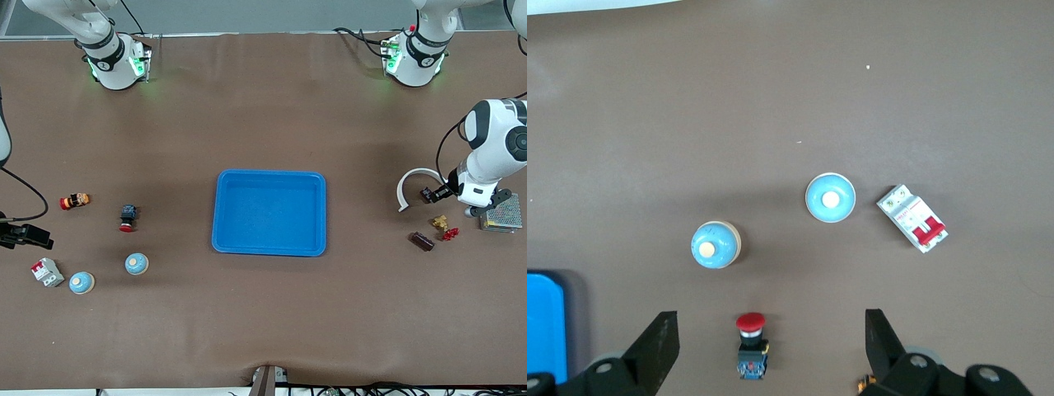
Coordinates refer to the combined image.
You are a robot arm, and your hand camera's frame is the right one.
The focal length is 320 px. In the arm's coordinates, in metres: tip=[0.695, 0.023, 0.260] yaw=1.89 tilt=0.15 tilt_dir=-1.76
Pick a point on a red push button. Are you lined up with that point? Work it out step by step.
Red push button: pixel (751, 343)
Going straight down, the gripper lands at: (809, 236)
Offset right in the picture ≈ -0.074 m
Offset up in the picture ≈ -0.136 m
Picture right, in the arm's axes = (cos(yaw), sin(yaw)) = (cos(1.89), sin(1.89)) = (-0.314, 0.949)
Picture up, in the arm's axes = (-sin(yaw), cos(yaw)) = (-0.949, -0.314)
Move = offset right × picture right + offset up × picture up = -0.074 × (-0.314, 0.949) + (-0.136) × (-0.949, -0.314) = (0.152, -0.028) m
Goal = tip + move = (0.695, 0.023) + (0.152, -0.028) = (0.847, -0.005) m
Length of the move = √(0.152² + (-0.028)²) = 0.155 m
Lined up (within 0.02 m)? 0.155 ≥ 0.02, so no
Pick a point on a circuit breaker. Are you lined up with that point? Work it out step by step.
Circuit breaker: pixel (912, 218)
Going straight down, the gripper lands at: (809, 236)
Offset right in the picture ≈ 0.117 m
Offset up in the picture ≈ 0.030 m
Picture right, in the arm's axes = (cos(yaw), sin(yaw)) = (cos(1.89), sin(1.89)) = (-0.314, 0.949)
Picture up, in the arm's axes = (-sin(yaw), cos(yaw)) = (-0.949, -0.314)
Move = offset right × picture right + offset up × picture up = 0.117 × (-0.314, 0.949) + 0.030 × (-0.949, -0.314) = (-0.065, 0.102) m
Goal = tip + move = (0.695, 0.023) + (-0.065, 0.102) = (0.630, 0.125) m
Length of the move = √((-0.065)² + 0.102²) = 0.121 m
Lined up (within 0.02 m)? 0.121 ≥ 0.02, so no
